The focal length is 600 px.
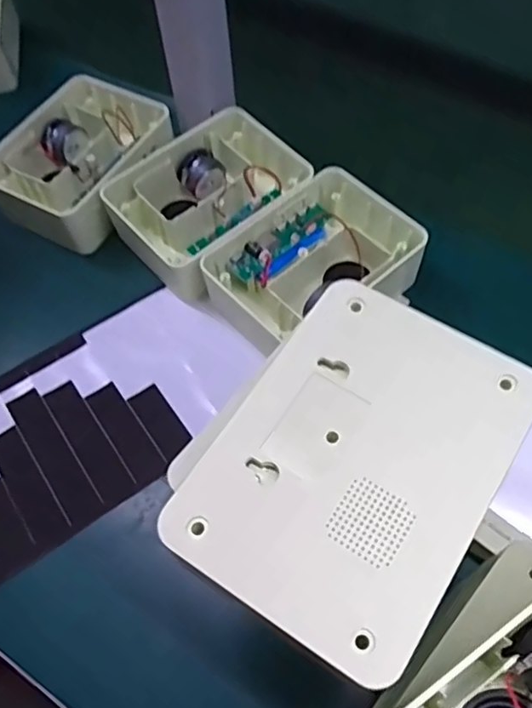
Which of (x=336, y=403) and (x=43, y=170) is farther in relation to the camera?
(x=43, y=170)

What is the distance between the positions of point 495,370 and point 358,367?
5.6cm

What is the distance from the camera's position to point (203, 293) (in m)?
0.469

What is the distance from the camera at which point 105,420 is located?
44.2 cm

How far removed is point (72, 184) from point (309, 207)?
196mm

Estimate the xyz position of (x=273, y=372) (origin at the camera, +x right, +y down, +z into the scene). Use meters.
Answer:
(0.003, 0.008, 0.249)

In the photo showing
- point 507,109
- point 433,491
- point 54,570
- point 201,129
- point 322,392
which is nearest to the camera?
point 433,491

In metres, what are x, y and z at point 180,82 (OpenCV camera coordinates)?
(-0.070, -0.223, 0.505)

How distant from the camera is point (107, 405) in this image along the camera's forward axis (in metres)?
0.442

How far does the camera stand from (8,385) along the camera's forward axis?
44.9 centimetres

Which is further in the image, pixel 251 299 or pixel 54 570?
pixel 251 299

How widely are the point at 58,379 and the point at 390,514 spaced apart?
312 mm

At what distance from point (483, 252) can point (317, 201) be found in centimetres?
24.9

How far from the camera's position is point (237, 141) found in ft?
1.688

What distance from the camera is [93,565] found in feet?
1.269

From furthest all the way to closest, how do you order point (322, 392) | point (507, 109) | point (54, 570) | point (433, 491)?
1. point (507, 109)
2. point (54, 570)
3. point (322, 392)
4. point (433, 491)

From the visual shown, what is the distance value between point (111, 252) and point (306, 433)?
1.128ft

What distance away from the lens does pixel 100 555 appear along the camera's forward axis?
387 millimetres

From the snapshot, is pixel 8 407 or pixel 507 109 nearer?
pixel 8 407

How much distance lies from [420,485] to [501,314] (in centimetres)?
49.5

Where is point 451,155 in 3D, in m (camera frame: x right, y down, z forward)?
(0.185, -0.197, 0.598)

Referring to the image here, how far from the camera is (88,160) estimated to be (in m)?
0.511

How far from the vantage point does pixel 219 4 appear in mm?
464
